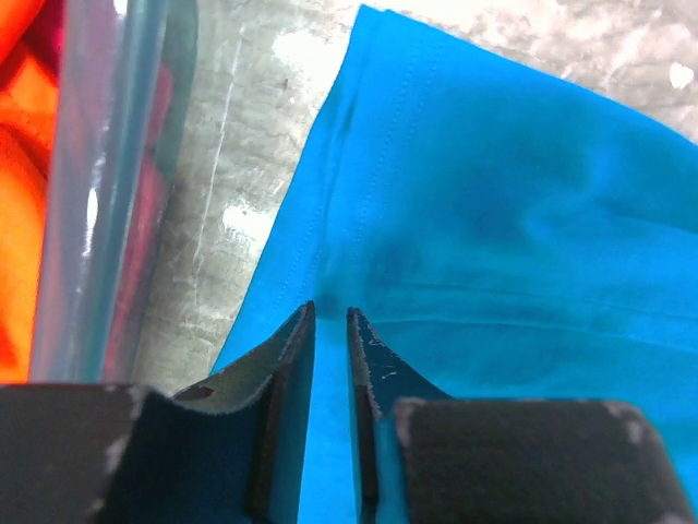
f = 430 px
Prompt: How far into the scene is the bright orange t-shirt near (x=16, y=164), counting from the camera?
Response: 4.6 inches

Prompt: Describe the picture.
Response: A dark two-fingered gripper is over a blue stitched cloth on a mottled grey surface, beside a clear container with orange and reddish fabric in it.

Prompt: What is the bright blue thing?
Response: It is a piece of fabric with stitched edges, possibly a folded garment.

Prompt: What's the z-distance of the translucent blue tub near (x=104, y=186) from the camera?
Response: 3.2 inches

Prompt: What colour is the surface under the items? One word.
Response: Grey

